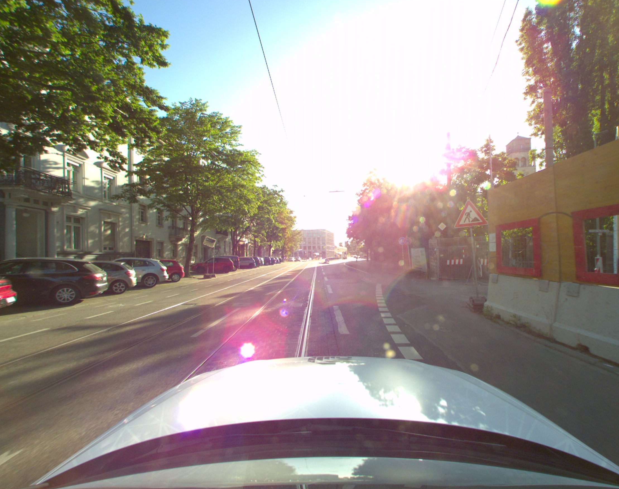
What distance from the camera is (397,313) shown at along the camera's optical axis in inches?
263

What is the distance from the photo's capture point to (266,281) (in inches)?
664

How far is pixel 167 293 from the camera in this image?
12.9 meters

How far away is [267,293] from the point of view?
11.4 metres

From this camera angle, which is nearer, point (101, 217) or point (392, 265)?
point (101, 217)

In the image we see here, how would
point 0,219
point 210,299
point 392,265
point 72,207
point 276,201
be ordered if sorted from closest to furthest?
point 210,299 → point 0,219 → point 72,207 → point 392,265 → point 276,201

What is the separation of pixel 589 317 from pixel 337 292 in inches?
312

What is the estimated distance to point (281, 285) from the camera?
14.4 metres

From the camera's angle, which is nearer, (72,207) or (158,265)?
(158,265)

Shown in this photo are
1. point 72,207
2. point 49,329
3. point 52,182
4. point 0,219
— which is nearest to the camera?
point 49,329

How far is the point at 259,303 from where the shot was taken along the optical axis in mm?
8883

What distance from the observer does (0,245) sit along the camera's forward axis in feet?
46.1

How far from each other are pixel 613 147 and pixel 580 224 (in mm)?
1118

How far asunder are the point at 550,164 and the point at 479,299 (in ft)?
11.5

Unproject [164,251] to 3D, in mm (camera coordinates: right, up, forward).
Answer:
(-14349, -713, 28093)

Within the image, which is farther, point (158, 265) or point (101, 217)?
point (101, 217)

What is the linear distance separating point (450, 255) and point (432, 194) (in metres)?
5.48

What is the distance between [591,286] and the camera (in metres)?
3.82

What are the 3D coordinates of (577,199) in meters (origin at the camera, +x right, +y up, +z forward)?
(4.25, 0.70, 4.04)

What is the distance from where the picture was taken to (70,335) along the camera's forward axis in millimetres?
5686

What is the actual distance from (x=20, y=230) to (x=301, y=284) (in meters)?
16.1

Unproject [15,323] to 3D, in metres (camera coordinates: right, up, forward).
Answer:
(-7.54, -2.02, 7.43)

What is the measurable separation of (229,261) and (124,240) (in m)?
9.26
